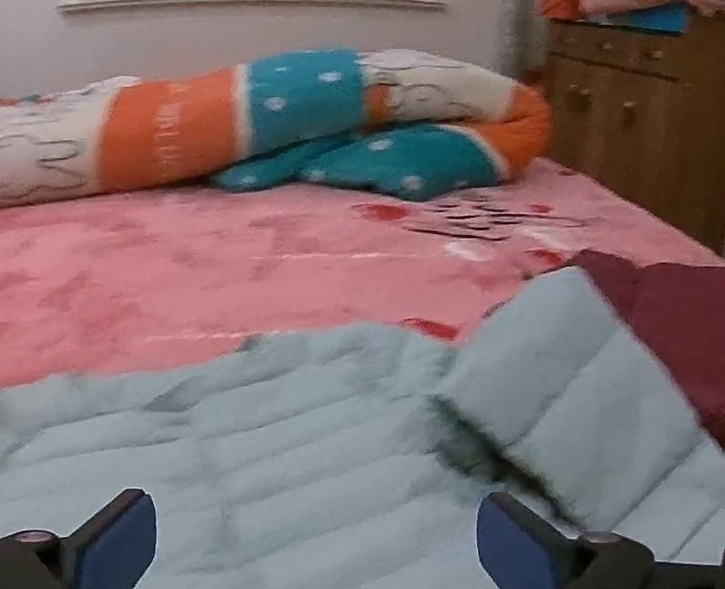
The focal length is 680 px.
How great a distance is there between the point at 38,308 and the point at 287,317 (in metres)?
0.246

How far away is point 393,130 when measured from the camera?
1.084 metres

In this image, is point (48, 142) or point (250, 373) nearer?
point (250, 373)

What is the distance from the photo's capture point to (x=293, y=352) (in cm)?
44.5

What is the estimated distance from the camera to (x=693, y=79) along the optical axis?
1662 millimetres

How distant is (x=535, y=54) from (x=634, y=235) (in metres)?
1.865

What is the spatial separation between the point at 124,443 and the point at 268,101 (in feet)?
2.525

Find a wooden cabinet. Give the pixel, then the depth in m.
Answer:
(651, 126), 1.817 m

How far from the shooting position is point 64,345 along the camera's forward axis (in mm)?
549

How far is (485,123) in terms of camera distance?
3.650 feet

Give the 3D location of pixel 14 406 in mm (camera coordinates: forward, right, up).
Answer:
(373, -214, -67)

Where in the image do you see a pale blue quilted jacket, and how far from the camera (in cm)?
(211, 483), 34.3 cm

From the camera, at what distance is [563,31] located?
2206 millimetres

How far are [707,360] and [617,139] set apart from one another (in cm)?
173.3

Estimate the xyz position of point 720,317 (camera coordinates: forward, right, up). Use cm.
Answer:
(47.6, 28.1, -1.4)

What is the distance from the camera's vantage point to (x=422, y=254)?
2.495 feet

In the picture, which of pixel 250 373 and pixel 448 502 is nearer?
pixel 448 502

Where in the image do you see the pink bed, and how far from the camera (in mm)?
(138, 273), 684 mm

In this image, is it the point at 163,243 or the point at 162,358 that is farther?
the point at 163,243

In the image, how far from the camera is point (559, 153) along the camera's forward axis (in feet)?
7.610
